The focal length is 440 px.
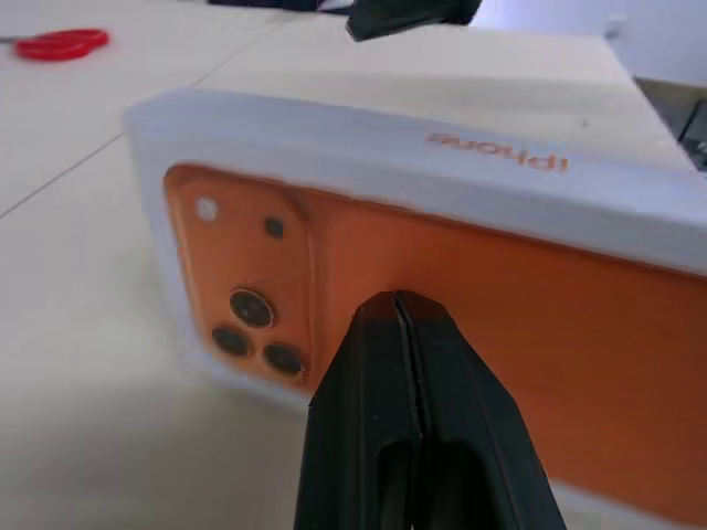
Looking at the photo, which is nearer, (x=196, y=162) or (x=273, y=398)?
(x=196, y=162)

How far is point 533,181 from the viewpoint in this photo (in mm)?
84

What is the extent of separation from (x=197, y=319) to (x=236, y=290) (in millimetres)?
23

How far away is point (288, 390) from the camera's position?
0.142 m

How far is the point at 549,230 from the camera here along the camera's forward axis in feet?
0.273

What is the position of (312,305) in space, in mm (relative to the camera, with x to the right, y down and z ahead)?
(-11, 10, 115)

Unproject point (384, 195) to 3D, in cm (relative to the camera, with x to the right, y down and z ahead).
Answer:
(0.7, -1.5, 9.2)

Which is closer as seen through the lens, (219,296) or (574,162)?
(574,162)

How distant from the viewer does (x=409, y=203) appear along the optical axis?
91 millimetres

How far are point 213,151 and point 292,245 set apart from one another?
29 mm

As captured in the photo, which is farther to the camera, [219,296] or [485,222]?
[219,296]

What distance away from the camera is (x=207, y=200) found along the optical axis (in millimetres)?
109

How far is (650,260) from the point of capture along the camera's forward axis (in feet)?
0.261

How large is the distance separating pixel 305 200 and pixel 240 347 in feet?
0.195

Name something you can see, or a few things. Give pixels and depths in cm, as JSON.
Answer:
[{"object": "lid", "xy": [464, 165], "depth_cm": 9.0}]

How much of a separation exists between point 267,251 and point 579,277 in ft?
0.233

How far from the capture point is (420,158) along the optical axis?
0.091 meters

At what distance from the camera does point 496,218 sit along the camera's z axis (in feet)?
0.281
